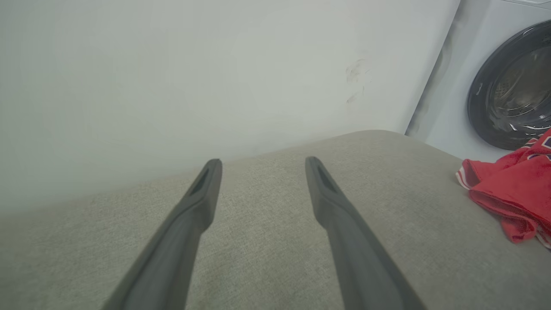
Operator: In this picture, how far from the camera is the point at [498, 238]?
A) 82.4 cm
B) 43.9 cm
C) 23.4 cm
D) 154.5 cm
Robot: C
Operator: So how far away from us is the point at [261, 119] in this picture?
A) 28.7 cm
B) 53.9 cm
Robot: B
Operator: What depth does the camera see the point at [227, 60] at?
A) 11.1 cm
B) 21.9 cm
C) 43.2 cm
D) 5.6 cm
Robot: C
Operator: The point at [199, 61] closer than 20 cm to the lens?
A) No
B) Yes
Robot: A
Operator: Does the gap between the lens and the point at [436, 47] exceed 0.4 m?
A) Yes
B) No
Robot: A
